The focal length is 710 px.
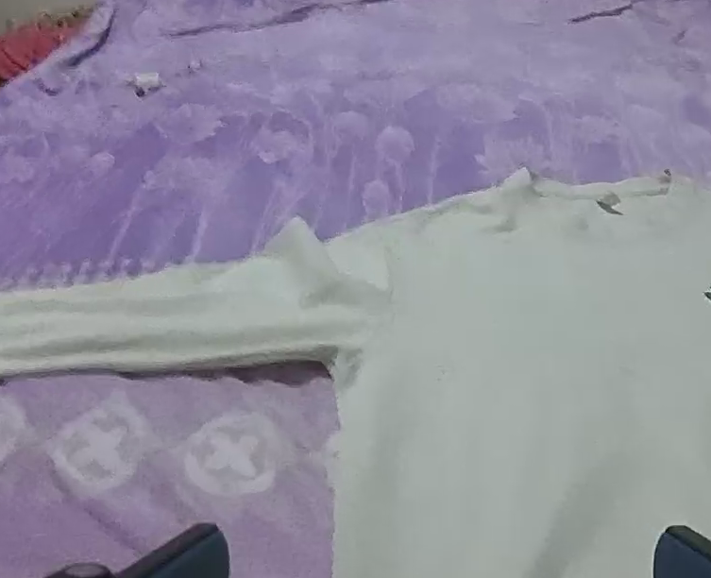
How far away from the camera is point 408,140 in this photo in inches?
35.31

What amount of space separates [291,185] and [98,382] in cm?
34.9

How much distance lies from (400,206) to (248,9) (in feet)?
3.075

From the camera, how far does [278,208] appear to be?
79.1cm

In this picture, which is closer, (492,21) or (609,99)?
(609,99)

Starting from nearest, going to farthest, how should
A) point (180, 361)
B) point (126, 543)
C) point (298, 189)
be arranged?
point (126, 543), point (180, 361), point (298, 189)

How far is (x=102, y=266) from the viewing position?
0.730 meters

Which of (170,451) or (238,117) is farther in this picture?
(238,117)

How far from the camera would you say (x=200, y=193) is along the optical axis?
84.0 centimetres

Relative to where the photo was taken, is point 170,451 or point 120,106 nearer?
point 170,451

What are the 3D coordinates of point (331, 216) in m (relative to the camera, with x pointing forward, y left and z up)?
(0.766, 0.026, 0.078)

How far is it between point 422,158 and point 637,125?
1.028 ft

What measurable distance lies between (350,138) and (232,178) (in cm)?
16.4

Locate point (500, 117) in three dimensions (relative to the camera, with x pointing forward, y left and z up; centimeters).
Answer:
(93.5, -19.1, 23.5)

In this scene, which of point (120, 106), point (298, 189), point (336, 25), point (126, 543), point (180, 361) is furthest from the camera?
point (336, 25)

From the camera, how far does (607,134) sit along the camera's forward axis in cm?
87.7

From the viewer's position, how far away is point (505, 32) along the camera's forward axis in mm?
1264

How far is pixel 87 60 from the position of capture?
1.316 metres

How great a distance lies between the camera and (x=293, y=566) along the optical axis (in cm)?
41.8

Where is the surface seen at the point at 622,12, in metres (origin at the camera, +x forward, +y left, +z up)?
(1.396, -0.557, 0.617)

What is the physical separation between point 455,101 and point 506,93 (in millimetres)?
86

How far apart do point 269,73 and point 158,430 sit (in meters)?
0.790

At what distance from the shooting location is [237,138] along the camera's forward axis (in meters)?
0.955
